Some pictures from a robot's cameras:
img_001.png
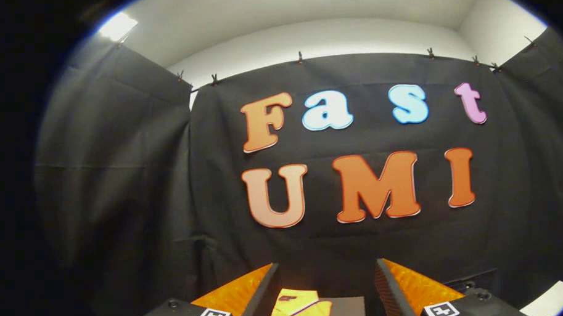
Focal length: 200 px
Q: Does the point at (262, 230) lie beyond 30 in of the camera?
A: Yes
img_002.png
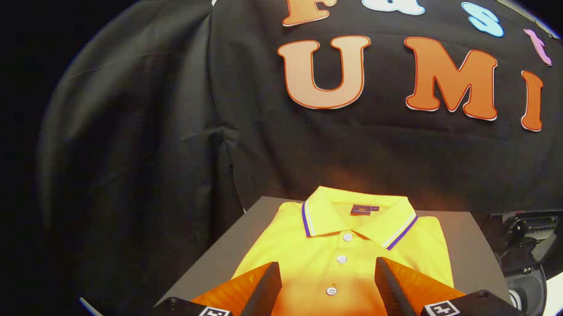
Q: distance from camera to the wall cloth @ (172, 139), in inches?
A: 26.3 in
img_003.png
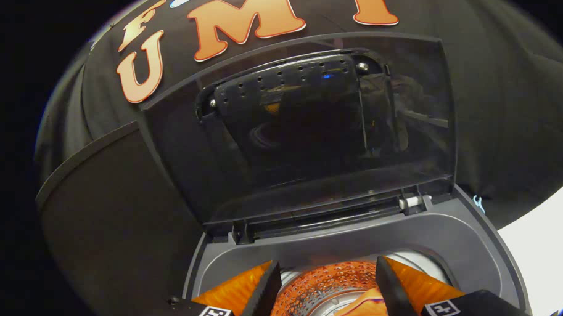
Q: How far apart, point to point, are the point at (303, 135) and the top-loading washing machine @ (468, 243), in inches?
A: 9.4 in
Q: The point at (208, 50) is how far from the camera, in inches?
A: 22.8 in
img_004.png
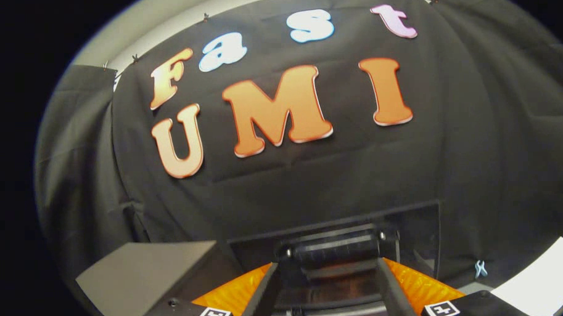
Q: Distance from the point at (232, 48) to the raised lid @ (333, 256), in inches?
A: 39.4 in
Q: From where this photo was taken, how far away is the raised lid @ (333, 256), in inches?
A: 11.0 in
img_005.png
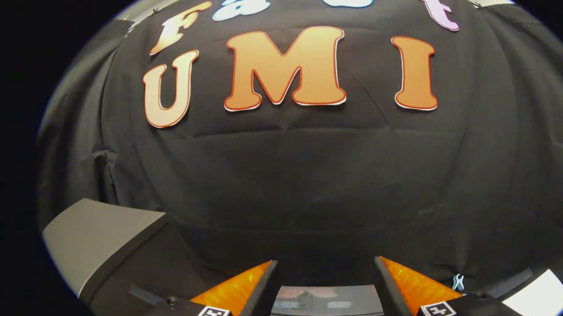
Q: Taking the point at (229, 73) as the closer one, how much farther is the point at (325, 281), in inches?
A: 4.5 in
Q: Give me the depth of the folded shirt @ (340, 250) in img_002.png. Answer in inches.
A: 8.2 in
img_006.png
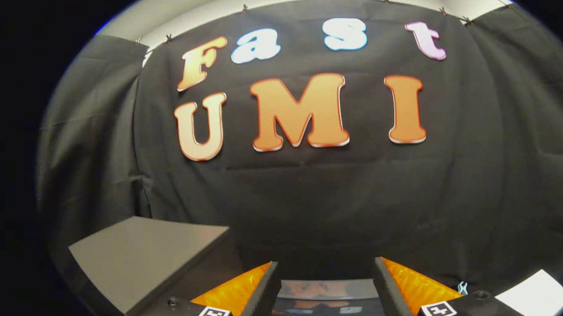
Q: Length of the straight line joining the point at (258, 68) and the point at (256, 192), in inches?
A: 25.3 in
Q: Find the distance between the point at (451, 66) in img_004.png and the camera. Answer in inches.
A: 22.9 in
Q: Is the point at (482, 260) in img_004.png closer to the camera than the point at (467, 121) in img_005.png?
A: No
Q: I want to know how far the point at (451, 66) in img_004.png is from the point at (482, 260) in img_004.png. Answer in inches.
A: 50.2 in
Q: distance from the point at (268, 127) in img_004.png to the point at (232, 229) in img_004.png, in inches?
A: 21.2 in
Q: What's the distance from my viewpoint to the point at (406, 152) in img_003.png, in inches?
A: 8.4 in
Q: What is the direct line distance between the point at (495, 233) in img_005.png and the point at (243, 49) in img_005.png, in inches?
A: 59.4 in
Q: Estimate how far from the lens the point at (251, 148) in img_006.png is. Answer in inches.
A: 33.8 in
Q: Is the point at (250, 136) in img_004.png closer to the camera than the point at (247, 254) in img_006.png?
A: Yes
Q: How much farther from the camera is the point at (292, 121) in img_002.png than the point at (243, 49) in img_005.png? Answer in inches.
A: 7.9 in
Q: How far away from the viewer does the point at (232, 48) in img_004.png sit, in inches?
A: 31.9 in
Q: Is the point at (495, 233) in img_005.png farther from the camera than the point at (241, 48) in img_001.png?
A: No
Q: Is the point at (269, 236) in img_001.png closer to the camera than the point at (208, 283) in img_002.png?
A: No
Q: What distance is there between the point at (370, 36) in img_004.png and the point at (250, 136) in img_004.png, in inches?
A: 28.2 in
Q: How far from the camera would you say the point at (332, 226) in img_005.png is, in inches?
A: 26.6 in
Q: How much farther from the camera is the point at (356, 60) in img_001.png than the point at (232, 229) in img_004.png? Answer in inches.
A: 6.4 in
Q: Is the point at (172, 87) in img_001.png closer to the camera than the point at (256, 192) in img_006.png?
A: No
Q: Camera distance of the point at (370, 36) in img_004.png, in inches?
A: 26.4 in
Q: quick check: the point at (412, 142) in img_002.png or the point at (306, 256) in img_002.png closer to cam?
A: The point at (306, 256) in img_002.png
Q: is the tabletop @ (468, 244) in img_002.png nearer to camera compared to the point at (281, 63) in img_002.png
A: Yes
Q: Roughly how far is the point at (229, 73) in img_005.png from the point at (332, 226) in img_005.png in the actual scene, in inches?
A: 28.5 in
